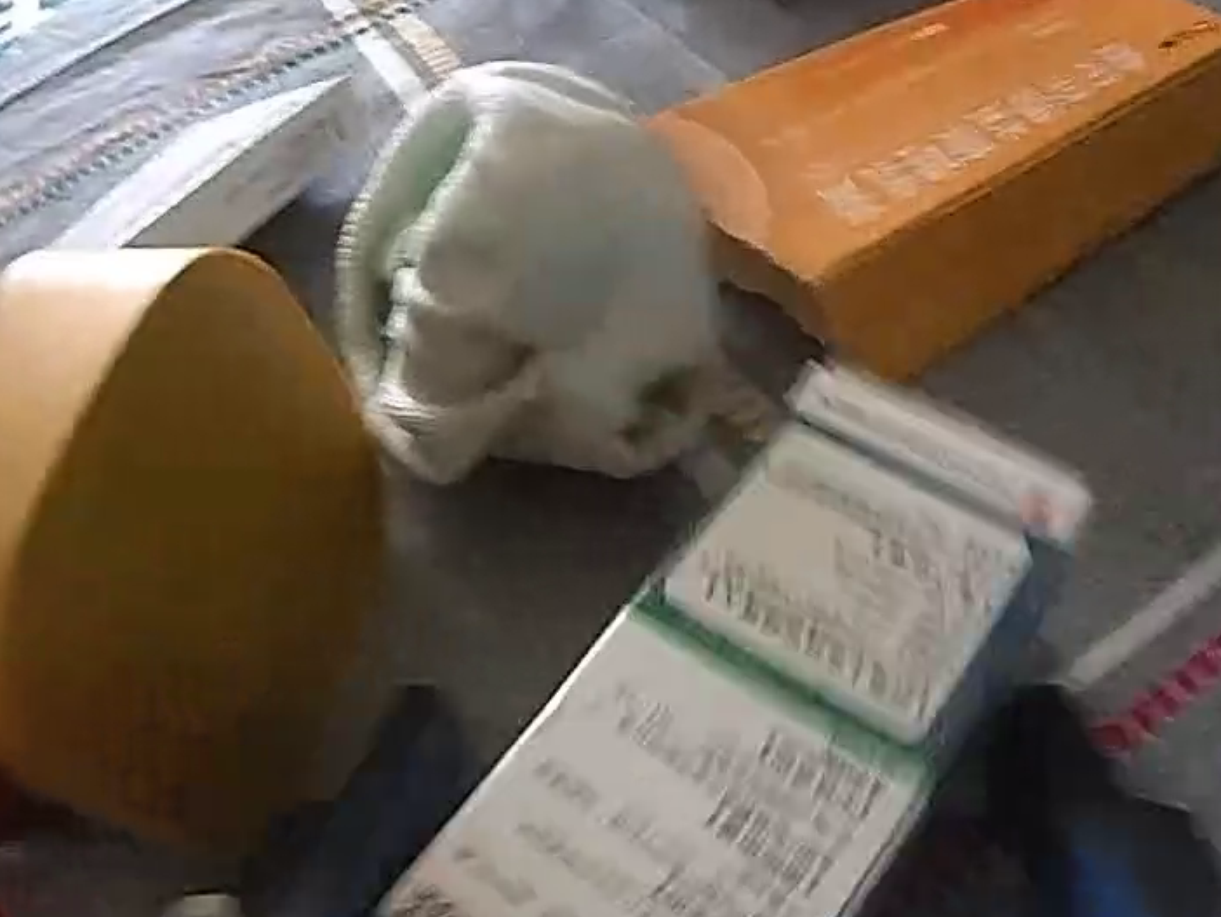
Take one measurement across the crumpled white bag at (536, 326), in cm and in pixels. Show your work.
Actual span ≈ 5.4 cm
Edges: (454, 76), (585, 474)
Span in pixels = √((585 - 454)² + (474 - 76)²) = 419 px
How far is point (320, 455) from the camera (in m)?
0.131
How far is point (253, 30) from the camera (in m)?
0.266
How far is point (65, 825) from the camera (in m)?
0.126
